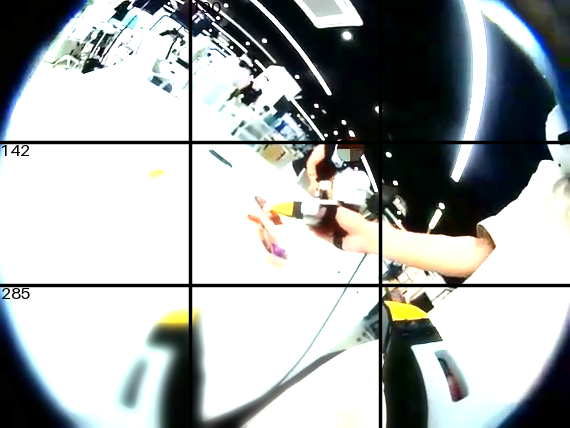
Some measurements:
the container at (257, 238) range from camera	0.44 metres.
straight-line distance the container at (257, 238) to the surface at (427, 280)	6.62 metres.
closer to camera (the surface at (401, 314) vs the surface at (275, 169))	The surface at (401, 314).
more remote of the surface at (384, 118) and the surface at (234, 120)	The surface at (384, 118).
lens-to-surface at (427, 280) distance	4.75 metres.
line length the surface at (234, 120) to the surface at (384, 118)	3.11 metres.
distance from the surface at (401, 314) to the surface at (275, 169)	1.43 metres.
